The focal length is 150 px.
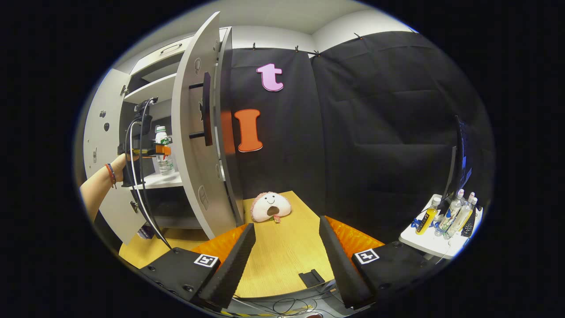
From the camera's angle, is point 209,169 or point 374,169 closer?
point 209,169

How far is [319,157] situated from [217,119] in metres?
0.89

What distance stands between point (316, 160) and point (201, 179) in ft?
3.22

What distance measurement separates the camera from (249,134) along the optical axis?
3.053 ft

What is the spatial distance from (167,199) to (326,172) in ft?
4.01

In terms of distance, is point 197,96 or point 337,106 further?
point 337,106

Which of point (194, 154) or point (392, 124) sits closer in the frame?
point (194, 154)

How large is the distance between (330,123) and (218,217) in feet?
3.39

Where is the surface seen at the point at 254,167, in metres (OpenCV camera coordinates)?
(-0.209, 0.041, 0.983)

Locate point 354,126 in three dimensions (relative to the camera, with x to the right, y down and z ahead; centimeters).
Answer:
(48.9, -28.0, 85.0)

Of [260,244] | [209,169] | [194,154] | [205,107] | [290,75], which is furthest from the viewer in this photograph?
[290,75]

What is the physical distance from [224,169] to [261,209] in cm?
36.0

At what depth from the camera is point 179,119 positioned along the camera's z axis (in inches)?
5.94

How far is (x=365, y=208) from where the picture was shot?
33.25 inches

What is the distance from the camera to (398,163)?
24.22 inches

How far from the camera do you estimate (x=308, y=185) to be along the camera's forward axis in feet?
3.73

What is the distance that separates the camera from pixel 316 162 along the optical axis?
1.12m

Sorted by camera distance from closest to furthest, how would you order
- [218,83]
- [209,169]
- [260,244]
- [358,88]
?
[209,169]
[218,83]
[260,244]
[358,88]

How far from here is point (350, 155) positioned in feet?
3.04

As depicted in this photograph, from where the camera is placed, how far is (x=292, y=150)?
1046 mm

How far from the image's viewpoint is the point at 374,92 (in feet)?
2.09

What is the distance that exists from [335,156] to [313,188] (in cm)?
35.9

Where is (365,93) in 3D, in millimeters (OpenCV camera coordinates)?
(535, -508, 702)
